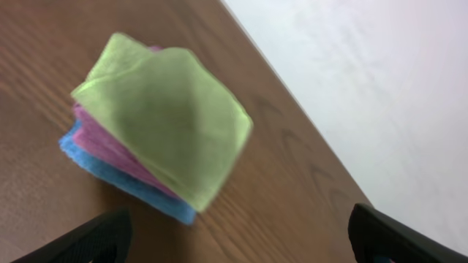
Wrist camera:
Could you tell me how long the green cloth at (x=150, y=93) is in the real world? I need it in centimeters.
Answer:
around 17.2cm
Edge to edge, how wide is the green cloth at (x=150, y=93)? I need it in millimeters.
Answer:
About 111mm.
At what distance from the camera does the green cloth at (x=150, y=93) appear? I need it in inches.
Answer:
Roughly 8.3in.
